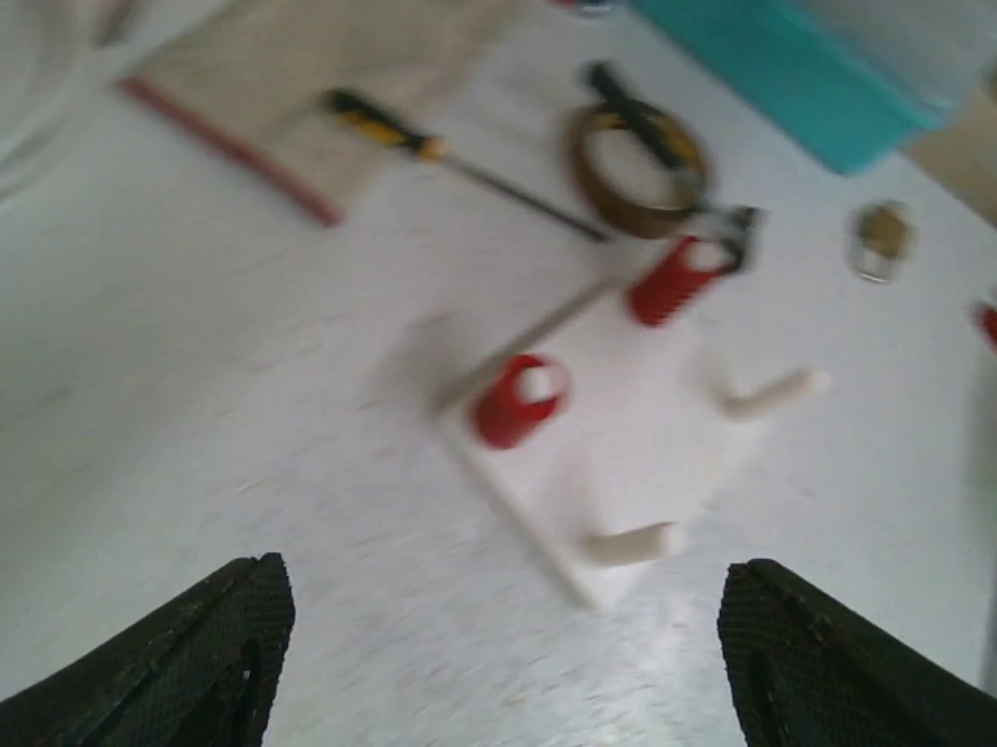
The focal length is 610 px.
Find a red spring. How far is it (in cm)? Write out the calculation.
Location: (673, 284)
Opposite edges: (657, 265), (688, 303)
Size in pixels = sqrt((688 - 657)**2 + (303 - 265)**2) = 49 px
Real size ~ 2.5 cm
Depth = focal length * real size / size in pixels = 610 * 2.5 / 49 = 31.1 cm
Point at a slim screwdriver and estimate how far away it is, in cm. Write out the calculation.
Location: (382, 125)
Opposite edges: (326, 95), (602, 241)
Size in pixels = sqrt((602 - 326)**2 + (241 - 95)**2) = 312 px
Real size ~ 17.6 cm
Depth = focal length * real size / size in pixels = 610 * 17.6 / 312 = 34.4 cm
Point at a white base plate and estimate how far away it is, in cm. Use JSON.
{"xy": [642, 447], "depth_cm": 33.6}
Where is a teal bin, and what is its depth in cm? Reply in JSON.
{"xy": [829, 97], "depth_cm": 42.8}
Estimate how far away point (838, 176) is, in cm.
47.8
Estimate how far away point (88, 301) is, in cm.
26.7
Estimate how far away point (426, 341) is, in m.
0.314
